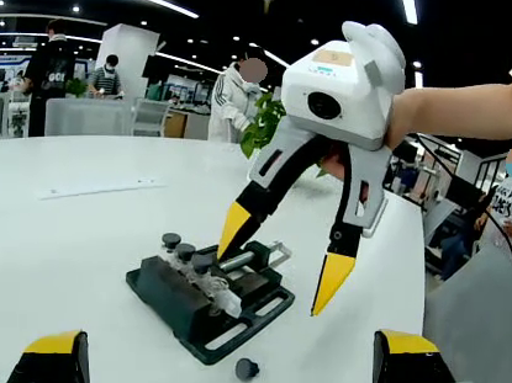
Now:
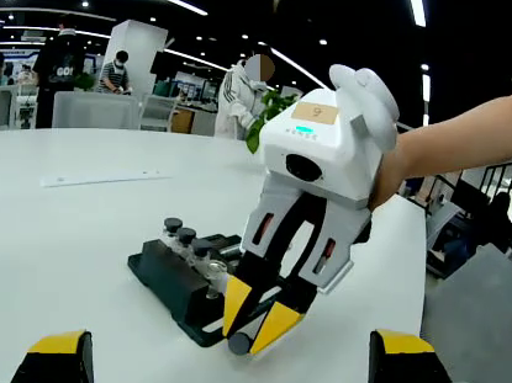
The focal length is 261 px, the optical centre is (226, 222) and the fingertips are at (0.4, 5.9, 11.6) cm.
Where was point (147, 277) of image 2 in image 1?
[146, 294]
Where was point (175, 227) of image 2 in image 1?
[174, 243]
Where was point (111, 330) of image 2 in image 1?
[110, 347]
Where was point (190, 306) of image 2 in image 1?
[193, 324]
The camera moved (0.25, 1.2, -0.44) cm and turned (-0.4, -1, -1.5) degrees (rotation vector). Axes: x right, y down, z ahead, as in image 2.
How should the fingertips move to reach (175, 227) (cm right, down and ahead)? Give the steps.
Match in image 1: (174, 243)
Lens distortion: small
Without the rotation = (174, 243) rotated by (0.4, 1, 1.5) degrees = (178, 240)
Shift in y = 240 - 227 = 13 px
Pixels from centre = 240 - 222 = 18 px
Depth = (focal length · move down - pixels from centre · move ahead) / shift = (261 · 1.2 - 18 · (-0.44)) / 13 = (313.2 - (-7.92)) / 13 = 321.12 / 13 = 24.7 cm
Right of the camera = (x - centre x) · depth / focal length = (175 - 226) · 24.7 / 261 = -4.8 cm
Down from the camera = (y - centre y) · depth / focal length = (227 - 222) · 24.7 / 261 = 0.5 cm
Offset = (right, down, depth) - fingertips = (-4.8, 0.5, 24.7) - (0.4, 5.9, 11.6) = (-5.2, -5.4, 13.1) cm
Is that point where the fingertips would close? no
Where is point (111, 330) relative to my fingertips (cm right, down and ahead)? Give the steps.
Match in image 1: (110, 347)
Lens distortion: too large to triangulate
Depth ≈ 19.0 cm
Right of the camera ≈ -9.6 cm
Down from the camera ≈ 9.1 cm
Offset = (right, down, depth) - fingertips = (-9.6, 9.1, 19.0) - (0.4, 5.9, 11.6) = (-10.0, 3.2, 7.4) cm
Is that point where the fingertips would close? no
